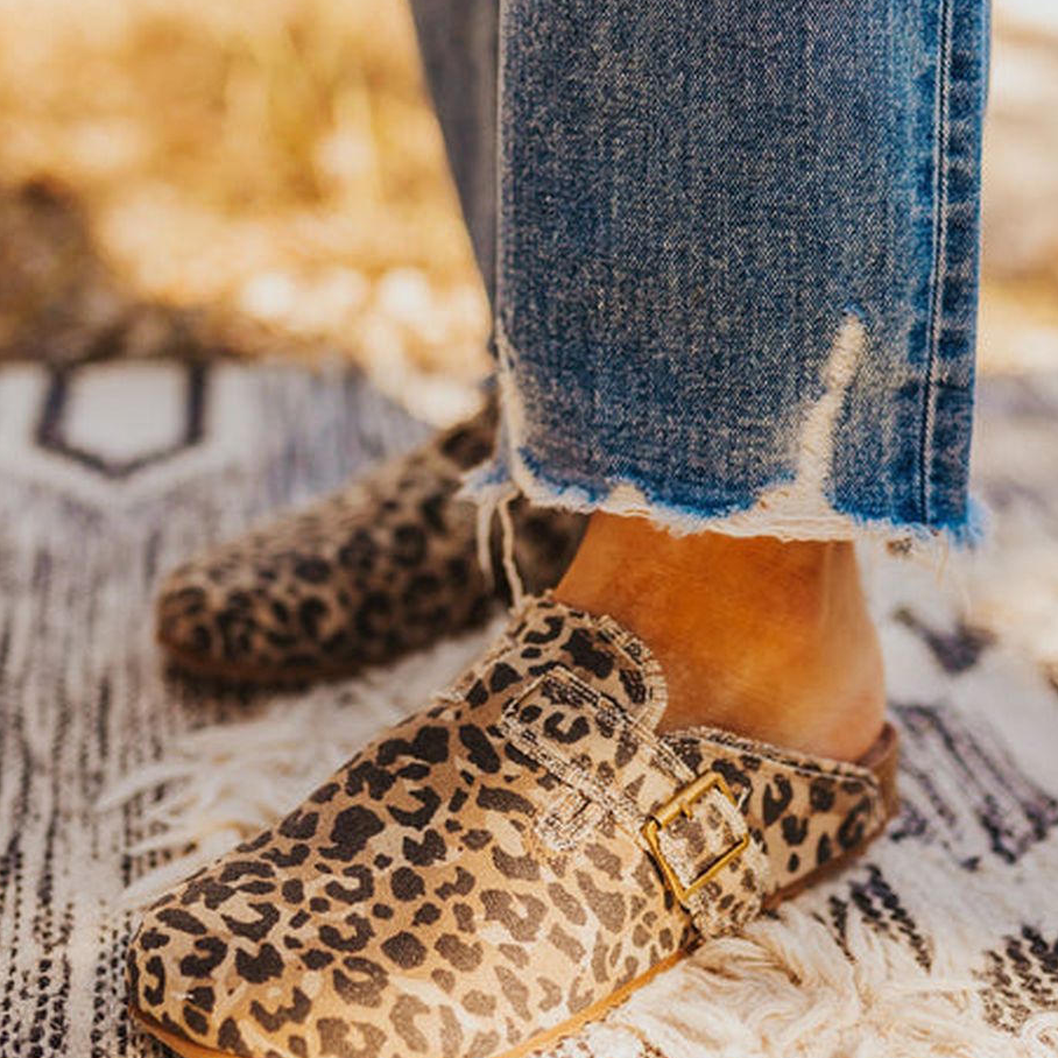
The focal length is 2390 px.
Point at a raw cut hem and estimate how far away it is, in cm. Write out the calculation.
Position in the image: (727, 515)
Opposite edges: (464, 479), (979, 542)
Size in pixels = √((979 − 464)² + (542 − 479)²) = 519 px
Real size ≈ 15.2 cm
Distance = focal length × real size / size in pixels = 2390 × 15.2 / 519 = 70.0 cm
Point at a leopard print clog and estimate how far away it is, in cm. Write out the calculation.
Position in the image: (492, 873)
Opposite edges: (135, 1015), (887, 726)
Size in pixels = √((887 − 135)² + (1015 − 726)²) = 806 px
Real size ≈ 24.2 cm
Distance = focal length × real size / size in pixels = 2390 × 24.2 / 806 = 71.8 cm
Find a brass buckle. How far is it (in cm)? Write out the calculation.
Position in the image: (686, 811)
Opposite edges: (678, 903), (697, 776)
Size in pixels = √((697 − 678)² + (903 − 776)²) = 128 px
Real size ≈ 3.9 cm
Distance = focal length × real size / size in pixels = 2390 × 3.9 / 128 = 72.8 cm
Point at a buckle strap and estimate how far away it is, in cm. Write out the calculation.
Position in the image: (643, 801)
Opposite edges: (531, 685), (759, 903)
Size in pixels = √((759 − 531)² + (903 − 685)²) = 315 px
Real size ≈ 9.6 cm
Distance = focal length × real size / size in pixels = 2390 × 9.6 / 315 = 72.8 cm
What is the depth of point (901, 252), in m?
0.68
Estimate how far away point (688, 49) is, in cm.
67.8
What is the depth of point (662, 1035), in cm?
71.4
